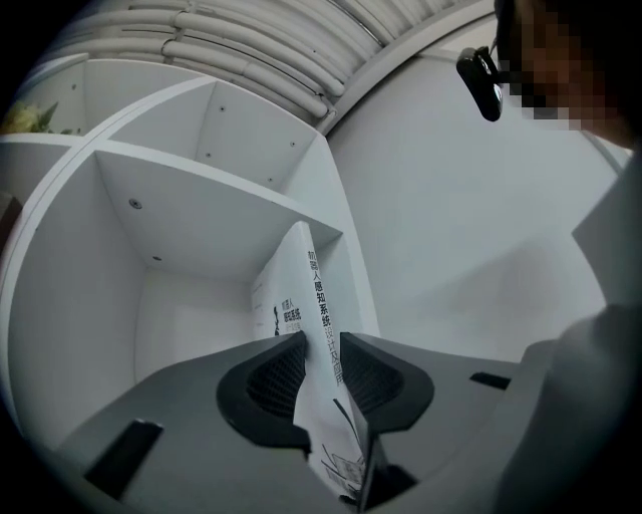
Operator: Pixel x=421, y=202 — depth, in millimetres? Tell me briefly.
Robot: Pixel x=421, y=202 sits 432 mm from the camera.
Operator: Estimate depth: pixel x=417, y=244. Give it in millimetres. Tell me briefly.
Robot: Seen from the camera, pixel x=417, y=244 lies at a depth of 425 mm.
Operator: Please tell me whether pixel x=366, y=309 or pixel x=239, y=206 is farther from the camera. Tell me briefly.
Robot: Of pixel x=366, y=309 and pixel x=239, y=206, the one with the larger depth is pixel x=366, y=309.
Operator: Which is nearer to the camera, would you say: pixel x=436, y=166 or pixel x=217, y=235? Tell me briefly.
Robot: Of pixel x=436, y=166 and pixel x=217, y=235, the shallower in depth is pixel x=217, y=235.
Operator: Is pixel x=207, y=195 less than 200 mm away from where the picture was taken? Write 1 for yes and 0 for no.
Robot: 1
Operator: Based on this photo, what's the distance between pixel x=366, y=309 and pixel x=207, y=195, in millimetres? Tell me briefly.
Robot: The Euclidean distance from pixel x=366, y=309 to pixel x=207, y=195 measures 179 mm.
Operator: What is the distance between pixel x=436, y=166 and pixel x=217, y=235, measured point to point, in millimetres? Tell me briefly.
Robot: Measured in 3D, the distance from pixel x=436, y=166 to pixel x=217, y=235 is 639 mm.
